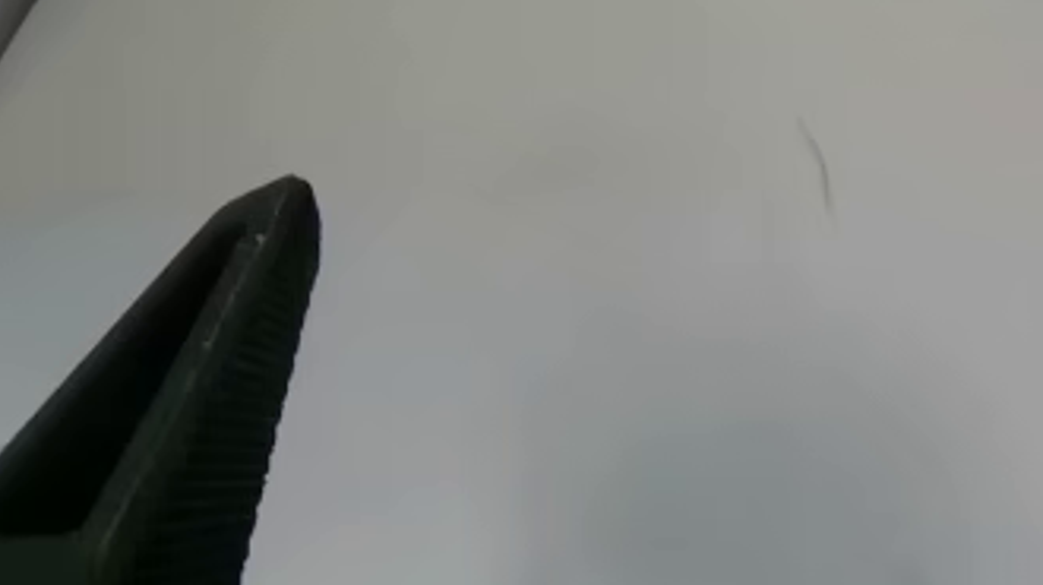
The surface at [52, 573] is 22.7 cm above the work surface.
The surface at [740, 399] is 0.0 cm above the work surface.
